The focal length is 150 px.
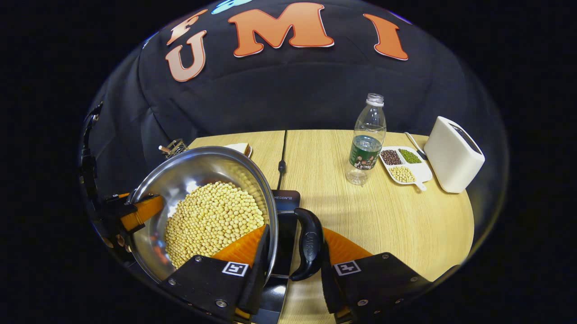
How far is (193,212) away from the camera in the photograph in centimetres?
18.5

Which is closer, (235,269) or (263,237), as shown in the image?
(235,269)

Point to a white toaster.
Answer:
[453,153]

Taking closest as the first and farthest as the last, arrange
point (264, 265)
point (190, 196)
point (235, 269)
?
point (235, 269), point (264, 265), point (190, 196)

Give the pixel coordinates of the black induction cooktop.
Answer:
(284,233)

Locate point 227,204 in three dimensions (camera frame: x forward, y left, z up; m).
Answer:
(0.190, 0.078, -0.044)

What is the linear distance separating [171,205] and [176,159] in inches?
3.66

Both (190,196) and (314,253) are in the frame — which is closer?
(314,253)

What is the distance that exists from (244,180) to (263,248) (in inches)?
4.50

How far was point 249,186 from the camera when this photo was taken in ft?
0.613

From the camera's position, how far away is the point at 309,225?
0.365 ft

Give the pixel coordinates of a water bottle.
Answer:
[368,137]

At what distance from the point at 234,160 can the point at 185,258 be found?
0.169m

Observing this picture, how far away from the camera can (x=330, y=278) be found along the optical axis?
0.057 m

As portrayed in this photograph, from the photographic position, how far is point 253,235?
4.34 inches

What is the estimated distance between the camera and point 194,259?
0.201 ft

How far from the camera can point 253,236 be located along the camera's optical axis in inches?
4.31

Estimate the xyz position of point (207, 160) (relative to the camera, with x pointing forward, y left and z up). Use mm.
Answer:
(195, 112, 26)

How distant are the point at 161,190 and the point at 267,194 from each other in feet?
0.681

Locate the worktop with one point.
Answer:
(383,220)

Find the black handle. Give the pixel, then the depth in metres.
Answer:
[309, 249], 0.094 metres

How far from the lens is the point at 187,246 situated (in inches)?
5.88
